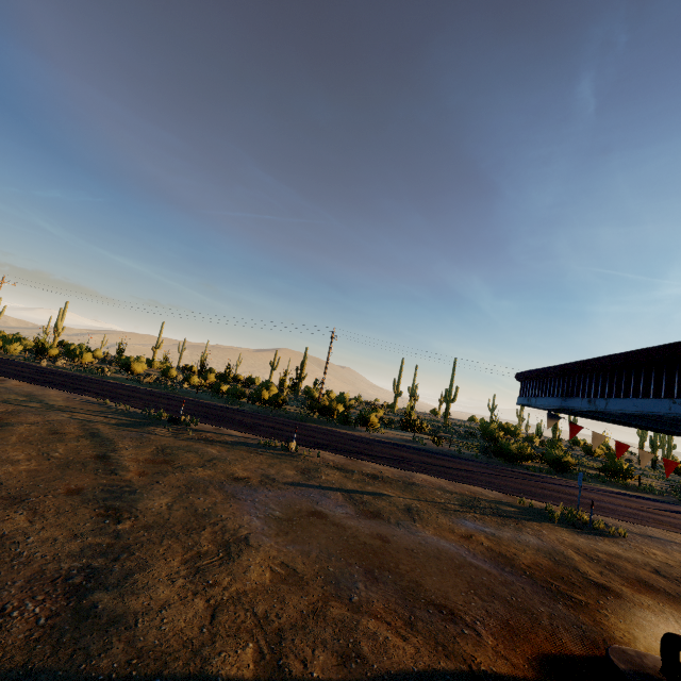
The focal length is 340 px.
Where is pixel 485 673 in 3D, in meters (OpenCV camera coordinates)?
(2.10, 4.80, 4.91)

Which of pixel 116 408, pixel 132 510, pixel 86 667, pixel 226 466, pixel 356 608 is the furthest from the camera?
pixel 116 408

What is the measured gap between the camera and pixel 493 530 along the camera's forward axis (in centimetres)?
1066

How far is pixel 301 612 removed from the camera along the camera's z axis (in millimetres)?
5434

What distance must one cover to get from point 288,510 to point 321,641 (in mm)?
4607

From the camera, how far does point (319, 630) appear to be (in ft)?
16.7

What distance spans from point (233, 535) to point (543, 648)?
19.9ft

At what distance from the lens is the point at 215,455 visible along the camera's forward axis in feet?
42.8

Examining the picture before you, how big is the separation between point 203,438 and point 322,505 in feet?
24.8

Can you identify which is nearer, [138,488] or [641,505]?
[138,488]

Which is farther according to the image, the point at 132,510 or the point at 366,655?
the point at 132,510

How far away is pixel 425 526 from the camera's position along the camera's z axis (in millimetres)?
10023

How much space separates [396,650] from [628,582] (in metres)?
7.86

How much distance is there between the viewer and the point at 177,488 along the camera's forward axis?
370 inches

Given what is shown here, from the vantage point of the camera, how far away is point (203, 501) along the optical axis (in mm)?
8852

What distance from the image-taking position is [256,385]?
6981 cm

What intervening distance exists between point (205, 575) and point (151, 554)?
1151mm

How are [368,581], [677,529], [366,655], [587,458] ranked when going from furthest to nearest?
1. [587,458]
2. [677,529]
3. [368,581]
4. [366,655]

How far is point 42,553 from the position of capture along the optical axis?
18.4ft

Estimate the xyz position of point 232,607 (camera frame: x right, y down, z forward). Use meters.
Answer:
(-1.66, 4.09, 5.22)

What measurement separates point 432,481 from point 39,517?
13.4 m

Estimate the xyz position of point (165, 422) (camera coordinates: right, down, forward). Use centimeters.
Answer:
(-874, 412, 1700)

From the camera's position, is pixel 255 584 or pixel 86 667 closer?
pixel 86 667
